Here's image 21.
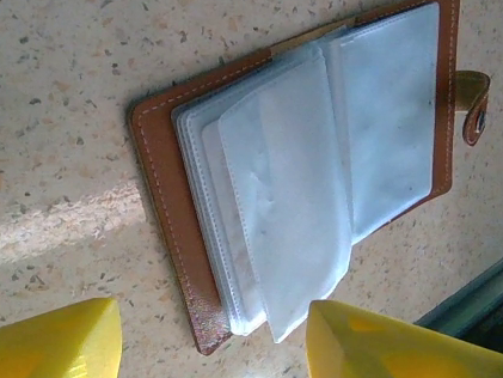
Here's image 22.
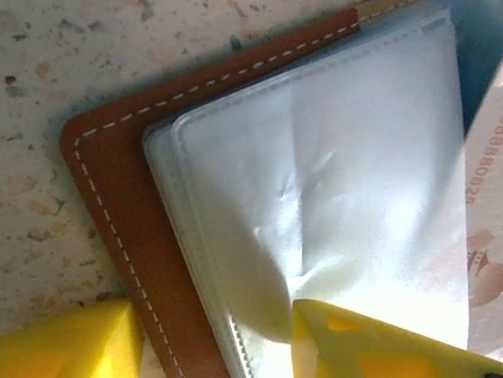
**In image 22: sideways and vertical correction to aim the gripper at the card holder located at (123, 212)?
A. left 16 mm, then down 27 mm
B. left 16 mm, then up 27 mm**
B

